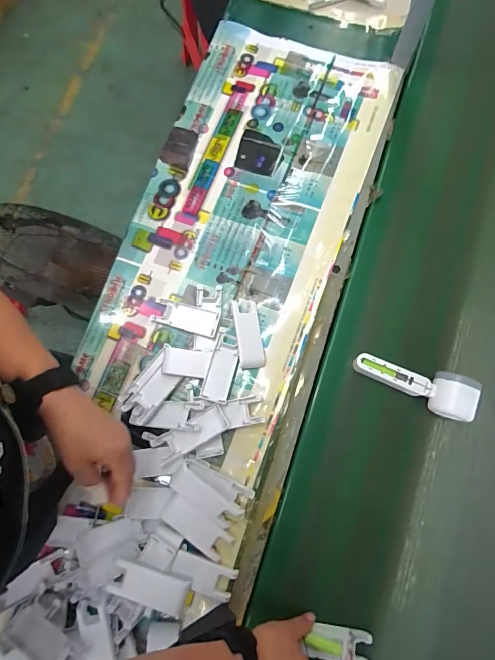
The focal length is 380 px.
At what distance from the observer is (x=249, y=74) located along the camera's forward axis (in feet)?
2.195

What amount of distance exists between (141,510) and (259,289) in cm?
35.7

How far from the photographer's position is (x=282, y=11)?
0.700 meters

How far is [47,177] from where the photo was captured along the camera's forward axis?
4.788 feet

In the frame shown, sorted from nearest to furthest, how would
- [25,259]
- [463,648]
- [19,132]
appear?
[463,648] → [25,259] → [19,132]

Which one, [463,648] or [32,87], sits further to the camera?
[32,87]

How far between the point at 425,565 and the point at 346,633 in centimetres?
14.1

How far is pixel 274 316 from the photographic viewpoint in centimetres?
58.0

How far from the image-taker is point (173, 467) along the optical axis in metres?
0.528

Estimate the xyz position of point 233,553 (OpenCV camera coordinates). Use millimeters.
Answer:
(-19, 299, 505)

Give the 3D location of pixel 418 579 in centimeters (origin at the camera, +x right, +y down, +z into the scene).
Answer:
(23.4, 34.2, 51.8)

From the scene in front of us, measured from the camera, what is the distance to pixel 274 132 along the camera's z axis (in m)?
0.644

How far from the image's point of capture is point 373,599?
0.514 m

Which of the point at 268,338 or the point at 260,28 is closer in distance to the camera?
the point at 268,338

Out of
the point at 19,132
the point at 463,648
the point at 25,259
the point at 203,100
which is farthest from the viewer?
the point at 19,132

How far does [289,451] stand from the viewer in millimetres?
542

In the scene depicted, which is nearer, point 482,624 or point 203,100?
point 482,624

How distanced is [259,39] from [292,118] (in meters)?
0.172

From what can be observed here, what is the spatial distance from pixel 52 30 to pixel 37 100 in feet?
1.057

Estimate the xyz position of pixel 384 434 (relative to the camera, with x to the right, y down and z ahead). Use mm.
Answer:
(203, 155, 559)

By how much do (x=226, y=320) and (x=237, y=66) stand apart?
18.23 inches

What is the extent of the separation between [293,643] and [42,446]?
38.7cm

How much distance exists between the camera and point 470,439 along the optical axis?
53.6 cm
